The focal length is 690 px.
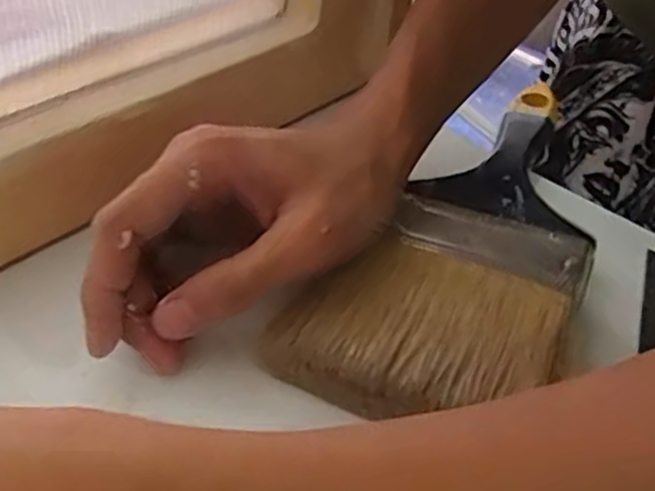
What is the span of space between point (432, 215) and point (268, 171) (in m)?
0.089

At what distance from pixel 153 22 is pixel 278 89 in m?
0.069

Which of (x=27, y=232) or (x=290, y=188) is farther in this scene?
(x=27, y=232)

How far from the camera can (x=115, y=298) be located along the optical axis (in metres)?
0.234

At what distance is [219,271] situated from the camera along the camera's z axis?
24.1 centimetres

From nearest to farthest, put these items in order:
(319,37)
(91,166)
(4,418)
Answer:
(4,418) < (91,166) < (319,37)

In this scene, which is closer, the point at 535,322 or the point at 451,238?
the point at 535,322

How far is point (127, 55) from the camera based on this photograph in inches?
12.52

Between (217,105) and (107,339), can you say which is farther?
(217,105)

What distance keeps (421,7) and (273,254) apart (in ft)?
0.521

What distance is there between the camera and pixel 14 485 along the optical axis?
0.126 meters

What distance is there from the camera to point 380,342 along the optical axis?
23.9 cm

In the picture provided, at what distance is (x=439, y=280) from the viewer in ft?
0.887

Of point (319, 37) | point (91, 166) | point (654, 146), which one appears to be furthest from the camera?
point (654, 146)

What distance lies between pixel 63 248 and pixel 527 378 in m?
0.198

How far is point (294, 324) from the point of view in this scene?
0.812 ft

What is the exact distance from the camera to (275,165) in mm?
252

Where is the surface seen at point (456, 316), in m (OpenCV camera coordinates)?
(0.047, 0.026, 0.252)

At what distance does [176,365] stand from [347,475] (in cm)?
11.6

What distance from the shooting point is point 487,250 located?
286 millimetres

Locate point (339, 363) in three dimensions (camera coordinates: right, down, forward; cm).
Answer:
(0.4, 4.0, 23.4)

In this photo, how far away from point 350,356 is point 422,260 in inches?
2.48

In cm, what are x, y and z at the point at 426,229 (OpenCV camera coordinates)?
(4.3, -0.7, 29.8)
